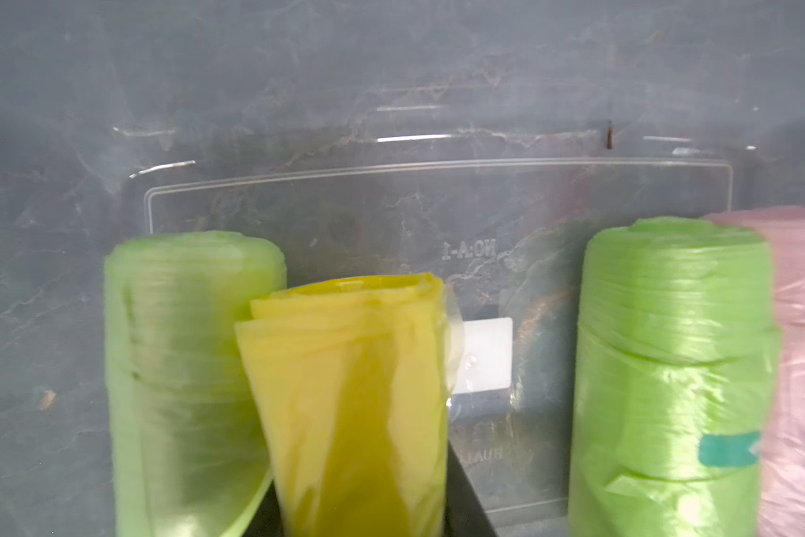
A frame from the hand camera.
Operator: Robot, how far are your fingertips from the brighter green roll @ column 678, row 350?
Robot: About 102 millimeters straight-line.
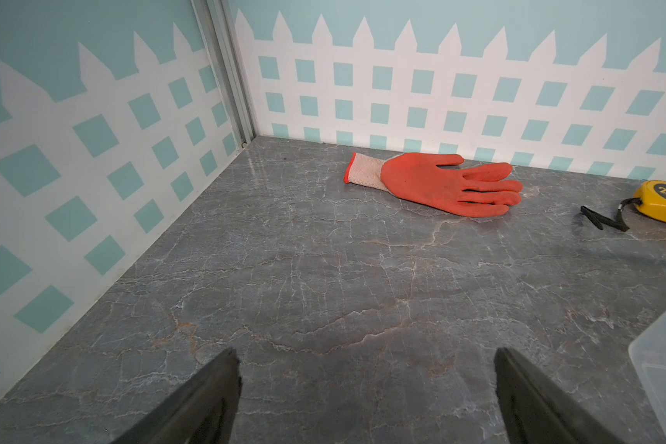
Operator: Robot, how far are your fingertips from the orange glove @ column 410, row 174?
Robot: About 279 millimeters straight-line.
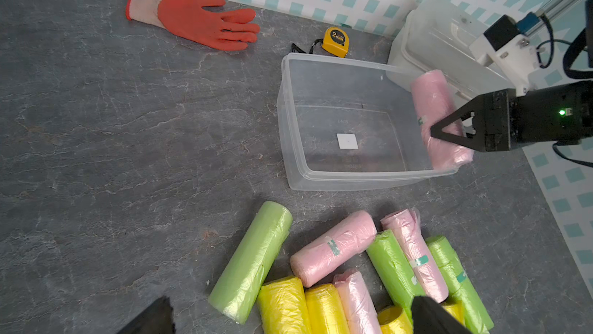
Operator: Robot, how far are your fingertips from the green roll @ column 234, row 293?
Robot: About 214 millimeters straight-line.
